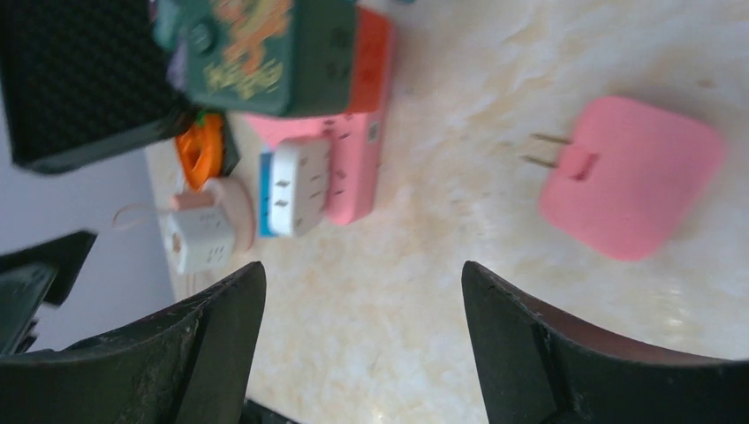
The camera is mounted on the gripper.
**Question:** is the pink adapter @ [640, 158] close enough for the fingertips if they can only reach 80 mm?
(a) No
(b) Yes
**Answer:** a

**Question:** Would the fingertips end up beyond the white power strip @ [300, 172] if the gripper moved forward exactly 50 mm?
(a) No
(b) Yes
**Answer:** a

**Question:** Quick check: is the white power strip left or right of the hand in the frame?
(a) right
(b) left
**Answer:** b

